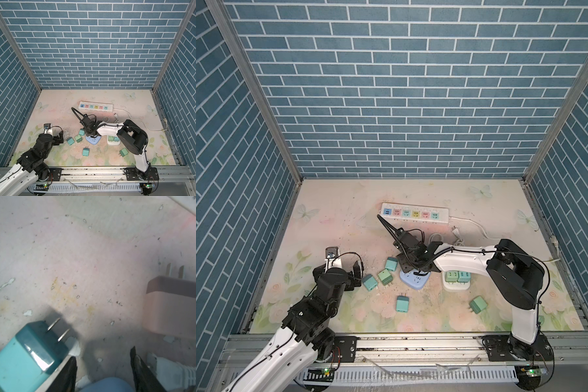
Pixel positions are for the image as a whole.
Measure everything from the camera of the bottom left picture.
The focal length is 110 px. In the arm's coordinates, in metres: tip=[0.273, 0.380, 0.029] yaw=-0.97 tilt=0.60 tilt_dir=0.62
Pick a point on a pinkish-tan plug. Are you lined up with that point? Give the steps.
Pinkish-tan plug: at (174, 307)
Going straight down, the gripper lands at: (102, 354)
Offset right in the image: about 0.058 m
Offset up in the image: about 0.043 m
Image right, in the arm's axes = (cos(yaw), sin(yaw)) = (cos(-0.97), sin(-0.97)) = (0.565, -0.825)
Image up, in the arm's axes = (-sin(yaw), cos(yaw)) = (0.825, 0.565)
Move = offset right * image right + offset up * image up = 0.058 * (0.565, -0.825) + 0.043 * (0.825, 0.565) = (0.068, -0.024) m
Target = tip + move = (0.273, 0.380) + (0.068, -0.024) = (0.341, 0.356) m
Distance to move = sqrt(0.068^2 + (-0.024)^2) = 0.072 m
Lined up (within 0.02 m)? 0.072 >= 0.02, so no
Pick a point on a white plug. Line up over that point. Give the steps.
White plug: at (180, 372)
Going straight down, the gripper lands at: (102, 354)
Offset right in the image: about 0.069 m
Offset up in the image: about -0.010 m
Image right, in the arm's axes = (cos(yaw), sin(yaw)) = (cos(-0.97), sin(-0.97)) = (0.565, -0.825)
Image up, in the arm's axes = (-sin(yaw), cos(yaw)) = (0.825, 0.565)
Move = offset right * image right + offset up * image up = 0.069 * (0.565, -0.825) + (-0.010) * (0.825, 0.565) = (0.031, -0.063) m
Target = tip + move = (0.273, 0.380) + (0.031, -0.063) = (0.304, 0.317) m
Distance to move = sqrt(0.031^2 + (-0.063)^2) = 0.070 m
Lined up before the move (within 0.02 m)? 0.070 >= 0.02, so no
